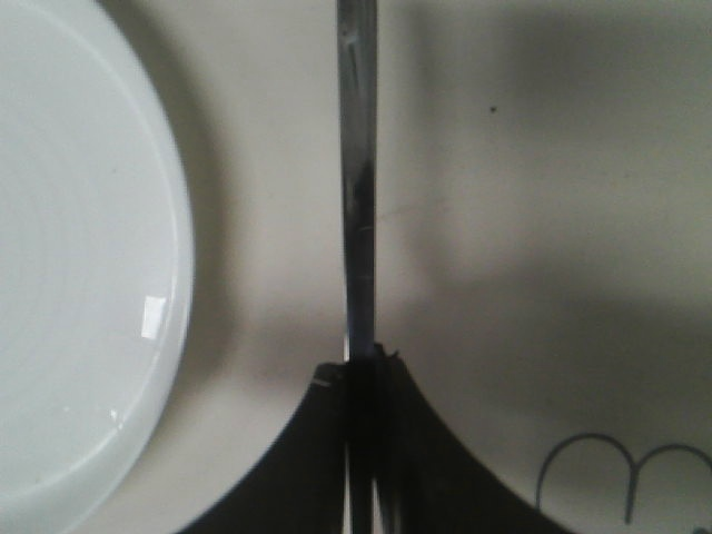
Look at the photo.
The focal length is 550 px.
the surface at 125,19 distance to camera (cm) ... 16
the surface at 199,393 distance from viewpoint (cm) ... 16
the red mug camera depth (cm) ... red mug not visible
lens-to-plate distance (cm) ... 16
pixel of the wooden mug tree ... wooden mug tree not visible
